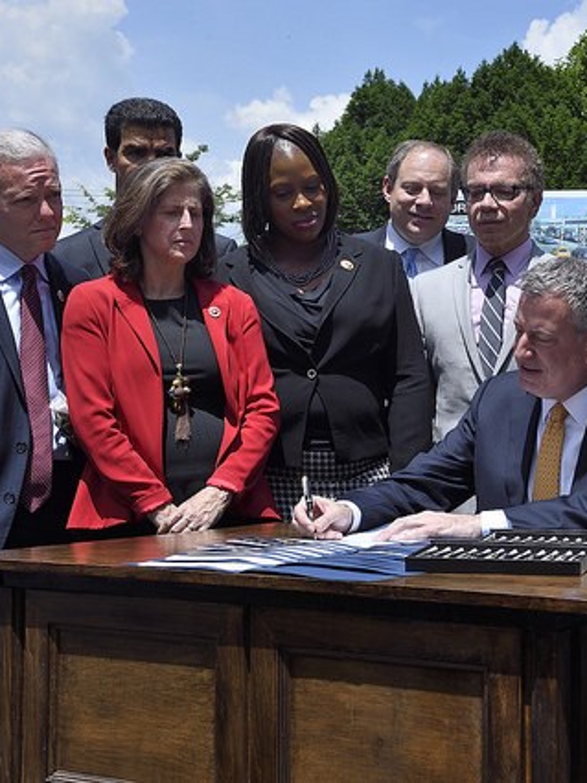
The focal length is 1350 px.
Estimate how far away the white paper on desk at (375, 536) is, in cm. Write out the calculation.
Endpoints: (341, 544), (422, 539)
Physical size ≈ 21.5 cm
Apparent size = √((422 − 341)² + (544 − 539)²) = 81 px
Depth = focal length × physical size ÷ apparent size = 1350 × 21.5 ÷ 81 = 358.3 cm
